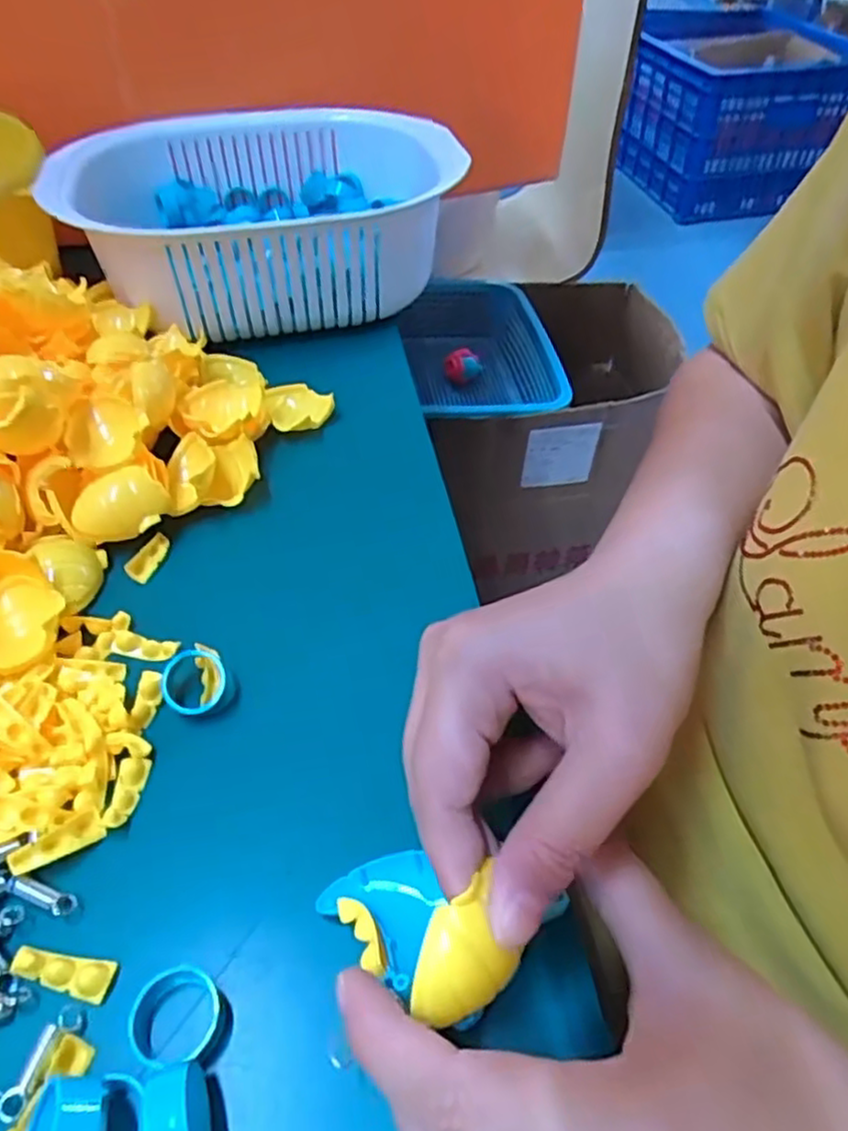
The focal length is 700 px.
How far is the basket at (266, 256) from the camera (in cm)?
48.1
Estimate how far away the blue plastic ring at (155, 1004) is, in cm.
21.0
